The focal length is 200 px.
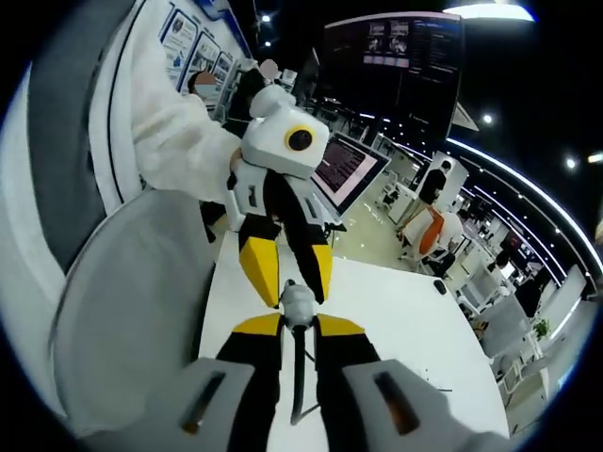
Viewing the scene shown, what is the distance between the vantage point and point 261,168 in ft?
0.632

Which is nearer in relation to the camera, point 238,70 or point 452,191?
point 238,70

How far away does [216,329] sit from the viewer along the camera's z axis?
0.329m

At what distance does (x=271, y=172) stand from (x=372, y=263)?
239.7 centimetres

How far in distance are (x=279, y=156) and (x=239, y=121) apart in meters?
2.071

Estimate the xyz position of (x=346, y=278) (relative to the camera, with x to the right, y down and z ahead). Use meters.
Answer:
(0.148, 0.173, 0.632)

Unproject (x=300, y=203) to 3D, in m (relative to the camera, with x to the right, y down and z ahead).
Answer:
(-0.002, -0.022, 0.191)

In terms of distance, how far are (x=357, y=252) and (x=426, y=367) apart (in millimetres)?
2058

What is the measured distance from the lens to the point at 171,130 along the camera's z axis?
0.214 m

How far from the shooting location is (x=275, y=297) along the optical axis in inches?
5.06

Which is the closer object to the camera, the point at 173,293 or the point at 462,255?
the point at 173,293

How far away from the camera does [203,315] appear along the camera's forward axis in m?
0.369

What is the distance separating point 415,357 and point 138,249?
71.4cm

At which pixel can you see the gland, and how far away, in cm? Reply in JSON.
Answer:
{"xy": [297, 302], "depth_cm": 12.2}

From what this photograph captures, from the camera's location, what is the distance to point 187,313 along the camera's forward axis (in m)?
0.317

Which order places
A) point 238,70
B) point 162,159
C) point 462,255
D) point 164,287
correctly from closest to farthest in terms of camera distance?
point 162,159, point 164,287, point 238,70, point 462,255

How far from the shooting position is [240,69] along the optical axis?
3062mm

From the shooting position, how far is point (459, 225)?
83.55 inches
